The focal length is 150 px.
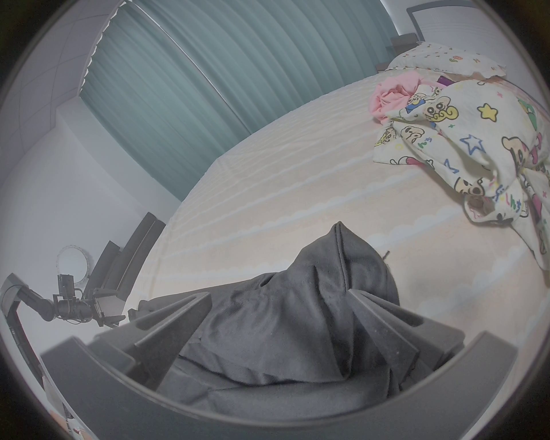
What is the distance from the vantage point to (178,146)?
1528 mm

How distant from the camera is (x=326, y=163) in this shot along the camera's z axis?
10.47 inches

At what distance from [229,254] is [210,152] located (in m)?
1.726

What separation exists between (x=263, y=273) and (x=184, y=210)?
72.3 cm

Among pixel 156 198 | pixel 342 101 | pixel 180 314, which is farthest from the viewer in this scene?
pixel 156 198

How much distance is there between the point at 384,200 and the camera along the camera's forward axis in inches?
6.11

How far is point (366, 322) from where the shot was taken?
0.208 ft

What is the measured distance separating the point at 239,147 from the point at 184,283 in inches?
38.13

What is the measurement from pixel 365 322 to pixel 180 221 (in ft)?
2.539

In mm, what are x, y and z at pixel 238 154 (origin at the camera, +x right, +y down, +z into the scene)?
(-218, -389, 825)

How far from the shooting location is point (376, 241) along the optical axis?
0.135m

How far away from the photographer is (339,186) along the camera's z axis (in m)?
0.213

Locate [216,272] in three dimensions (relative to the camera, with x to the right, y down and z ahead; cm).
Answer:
(-10.4, 9.3, 24.6)

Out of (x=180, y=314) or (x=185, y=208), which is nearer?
(x=180, y=314)

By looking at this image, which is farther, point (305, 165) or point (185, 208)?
point (185, 208)

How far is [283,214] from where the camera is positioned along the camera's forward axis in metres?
0.245

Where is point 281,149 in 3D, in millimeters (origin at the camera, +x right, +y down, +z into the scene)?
(20, -230, 454)

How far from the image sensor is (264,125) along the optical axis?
1.290 m

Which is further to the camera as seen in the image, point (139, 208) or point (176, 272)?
point (139, 208)

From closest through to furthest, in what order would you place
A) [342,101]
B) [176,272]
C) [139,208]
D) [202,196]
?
[176,272]
[342,101]
[202,196]
[139,208]

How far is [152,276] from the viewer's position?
0.456m

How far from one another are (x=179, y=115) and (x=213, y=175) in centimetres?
116.4

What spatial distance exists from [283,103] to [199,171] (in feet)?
4.386
